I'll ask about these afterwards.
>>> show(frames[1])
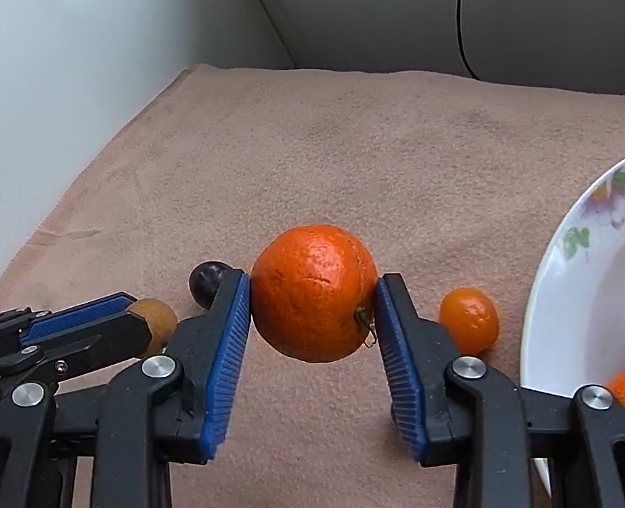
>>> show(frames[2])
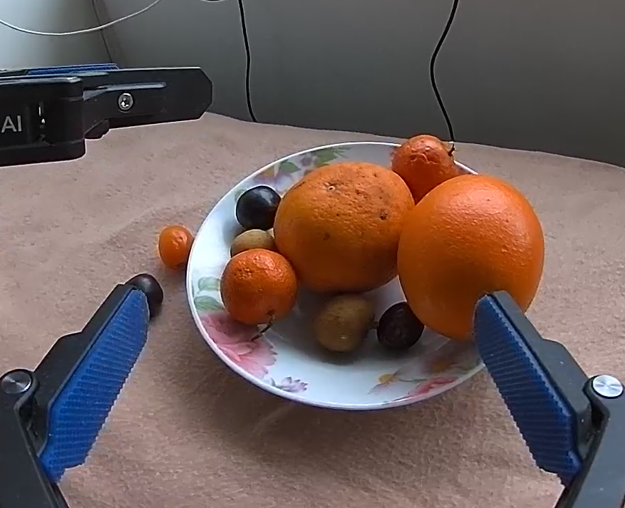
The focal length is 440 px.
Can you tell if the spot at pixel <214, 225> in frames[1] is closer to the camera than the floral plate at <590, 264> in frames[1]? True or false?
False
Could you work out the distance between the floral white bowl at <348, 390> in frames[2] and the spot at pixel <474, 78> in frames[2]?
Going straight from the floral white bowl at <348, 390> in frames[2] to the spot at pixel <474, 78> in frames[2] covers 14.2 inches.
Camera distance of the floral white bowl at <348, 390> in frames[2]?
The floral white bowl at <348, 390> in frames[2] lies at roughly 7.0 inches from the camera.
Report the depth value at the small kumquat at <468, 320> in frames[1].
From where the picture was taken, the small kumquat at <468, 320> in frames[1] is about 6.3 inches away.
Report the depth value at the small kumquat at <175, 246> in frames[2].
The small kumquat at <175, 246> in frames[2] appears at a camera distance of 10.2 inches.
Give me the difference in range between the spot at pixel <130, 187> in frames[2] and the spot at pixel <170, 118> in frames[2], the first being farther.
The extra depth of the spot at pixel <130, 187> in frames[2] over the spot at pixel <170, 118> in frames[2] is 7.6 inches.
